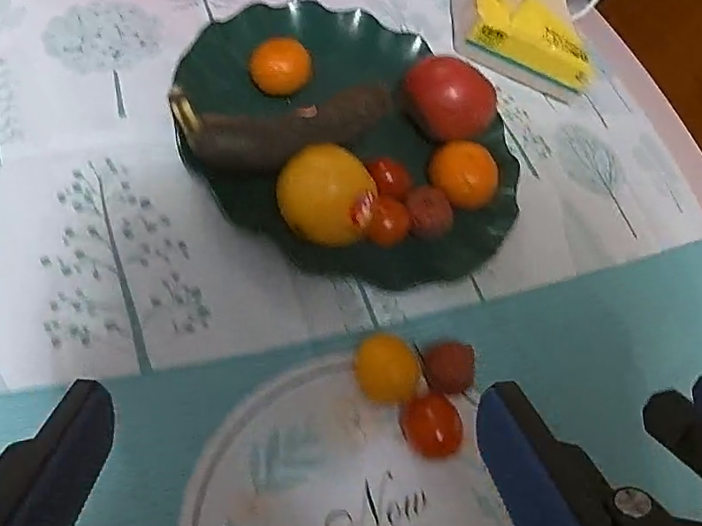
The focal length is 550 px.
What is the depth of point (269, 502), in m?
0.238
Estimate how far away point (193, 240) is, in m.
0.297
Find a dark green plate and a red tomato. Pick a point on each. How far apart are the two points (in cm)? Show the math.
Dark green plate: at (222, 62), depth ~ 34.9 cm
Red tomato: at (431, 425), depth ~ 25.3 cm
Difference across the image ~ 24.2 cm
Depth difference = 34.9 - 25.3 = 9.6 cm
Straight-line distance = sqrt(difference across the image**2 + depth difference**2) = sqrt(24.2**2 + 9.6**2) = 26.0 cm
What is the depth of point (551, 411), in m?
0.306
